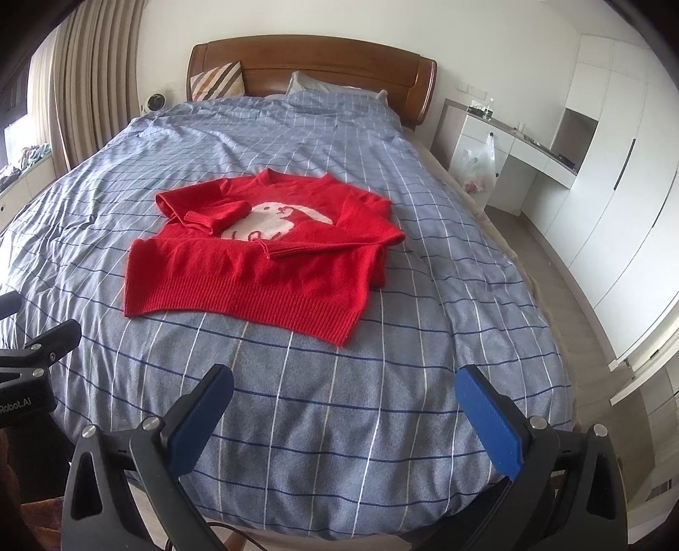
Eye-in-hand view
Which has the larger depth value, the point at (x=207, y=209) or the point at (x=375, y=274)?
The point at (x=207, y=209).
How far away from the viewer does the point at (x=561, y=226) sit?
62.5 in.
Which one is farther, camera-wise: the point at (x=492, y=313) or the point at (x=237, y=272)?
The point at (x=492, y=313).
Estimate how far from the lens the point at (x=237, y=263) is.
11.4 in.
